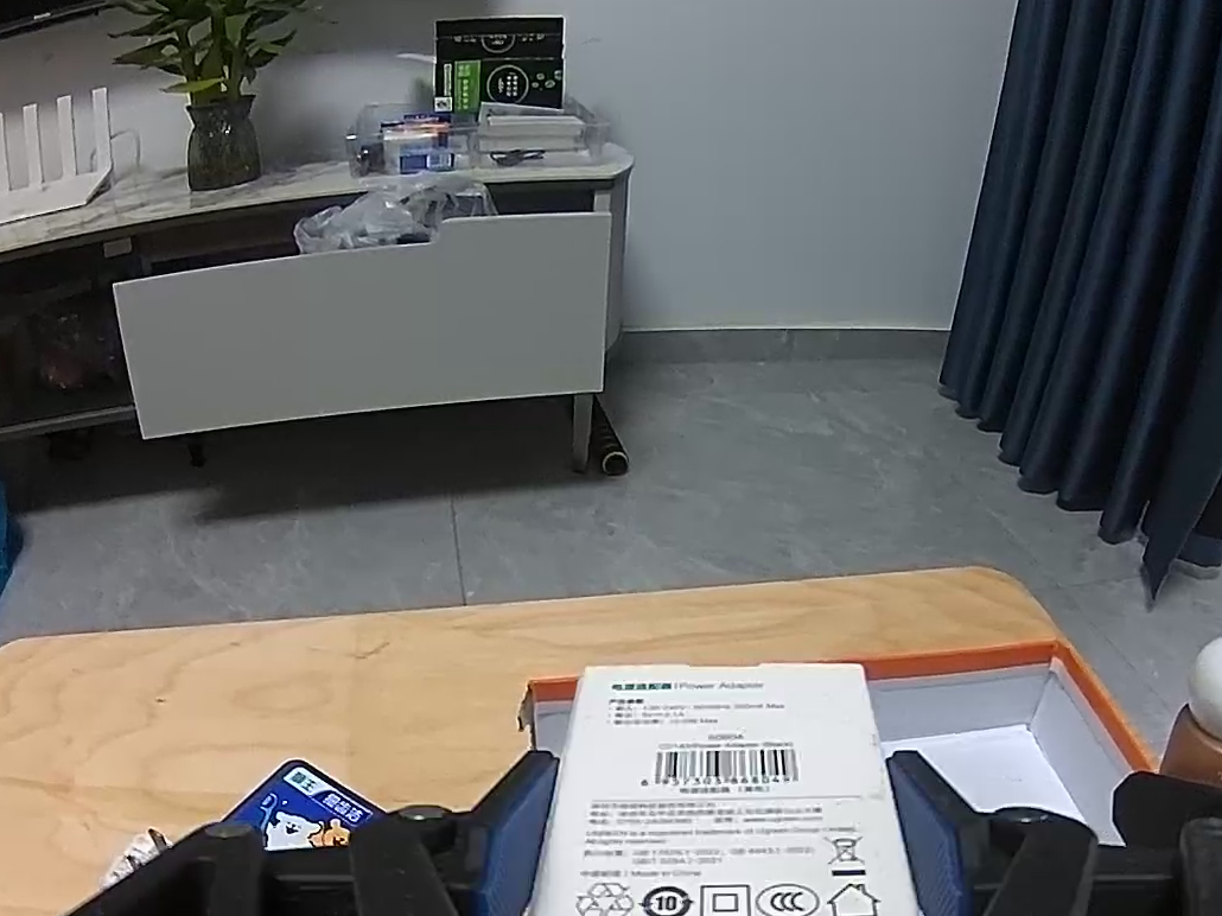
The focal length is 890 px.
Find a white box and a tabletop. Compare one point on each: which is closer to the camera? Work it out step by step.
White box: at (729, 828), depth ≈ 12.8 cm
Tabletop: at (254, 686), depth ≈ 37.0 cm
Compare the depths: 12.8 < 37.0
Answer: white box
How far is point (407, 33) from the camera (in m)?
1.133
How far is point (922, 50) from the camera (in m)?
1.345
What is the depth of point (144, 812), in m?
0.302
